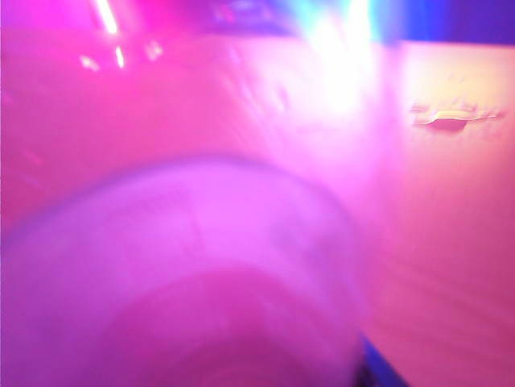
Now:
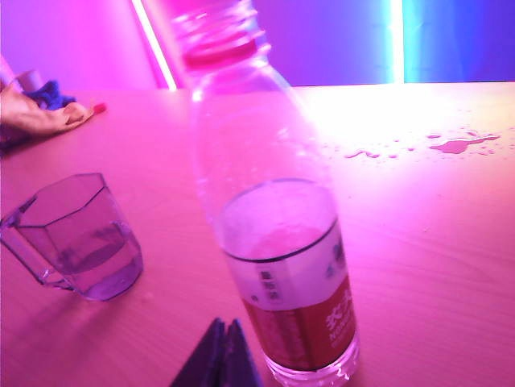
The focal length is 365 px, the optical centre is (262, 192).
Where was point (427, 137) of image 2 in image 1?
[411, 111]
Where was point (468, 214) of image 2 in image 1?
[476, 228]
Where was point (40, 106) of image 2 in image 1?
out of view
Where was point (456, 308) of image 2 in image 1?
out of view
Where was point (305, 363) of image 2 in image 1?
out of view
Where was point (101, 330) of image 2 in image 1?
out of view
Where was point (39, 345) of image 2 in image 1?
out of view
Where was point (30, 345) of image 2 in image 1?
out of view
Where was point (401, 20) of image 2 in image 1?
out of view
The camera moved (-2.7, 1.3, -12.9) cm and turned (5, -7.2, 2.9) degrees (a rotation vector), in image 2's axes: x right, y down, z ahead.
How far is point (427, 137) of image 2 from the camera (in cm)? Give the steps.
Same point in image 1: (411, 111)
Lens distortion: small
Without the rotation = (411, 111) rotated by (-5, 7.2, -2.9) degrees = (461, 131)
Parallax in x = 461 - 427 = 34 px
Pixels from centre = 461 - 262 = 199 px
Depth = (focal length * move right - pixels from centre * move ahead) / parallax = (365 * (-2.7) - 199 * (-12.9)) / 34 = (-985.5 - (-2567.1)) / 34 = 1581.6 / 34 = 46.5 cm
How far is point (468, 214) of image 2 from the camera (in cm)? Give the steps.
Same point in image 1: (476, 228)
Lens distortion: small
Without the rotation = (476, 228) rotated by (-5, 7.2, -2.9) degrees = (549, 252)
Parallax in x = 549 - 468 = 81 px
Pixels from centre = 549 - 262 = 287 px
Depth = (focal length * move right - pixels from centre * move ahead) / parallax = (365 * (-2.7) - 287 * (-12.9)) / 81 = (-985.5 - (-3702.3)) / 81 = 2716.8 / 81 = 33.5 cm
